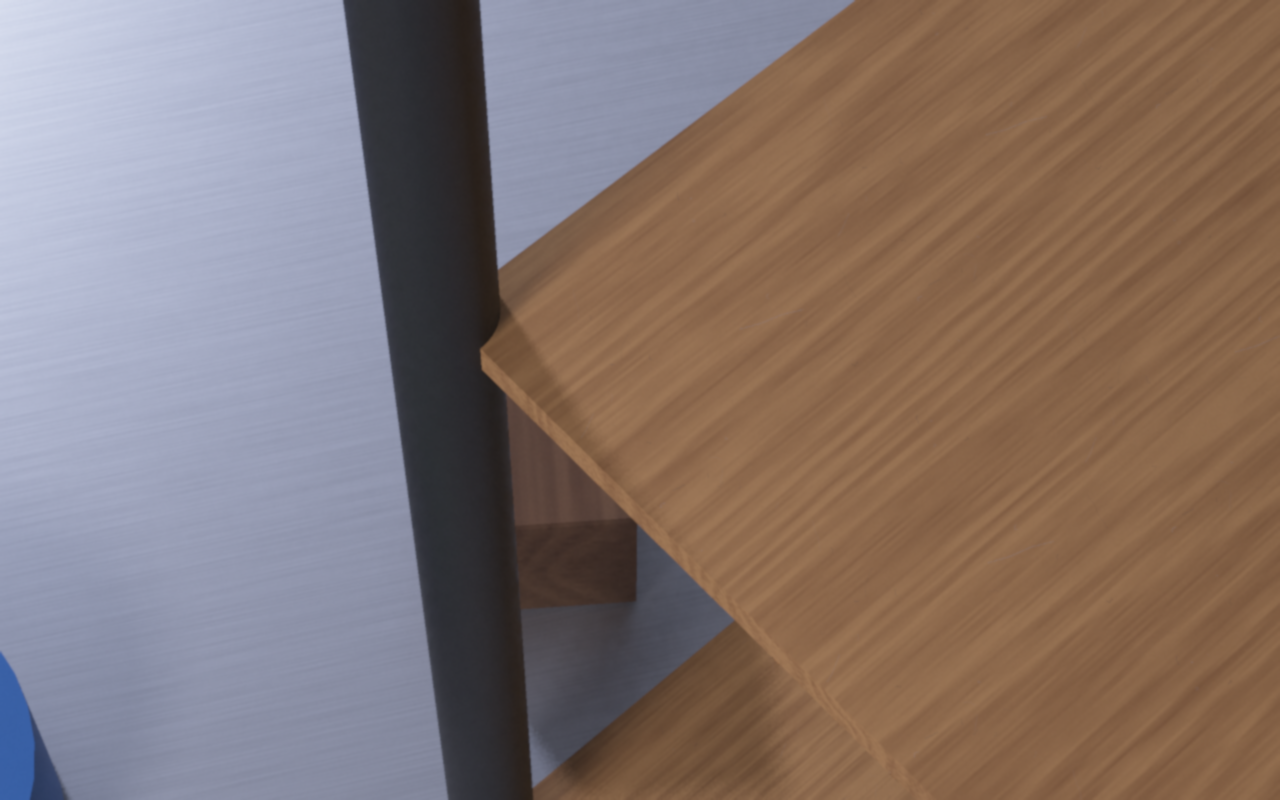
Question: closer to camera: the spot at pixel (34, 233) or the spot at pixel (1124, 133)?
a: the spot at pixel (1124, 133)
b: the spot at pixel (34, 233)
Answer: a

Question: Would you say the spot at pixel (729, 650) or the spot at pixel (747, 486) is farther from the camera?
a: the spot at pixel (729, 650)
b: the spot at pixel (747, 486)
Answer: a

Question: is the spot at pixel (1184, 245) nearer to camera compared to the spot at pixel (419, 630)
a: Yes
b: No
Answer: a

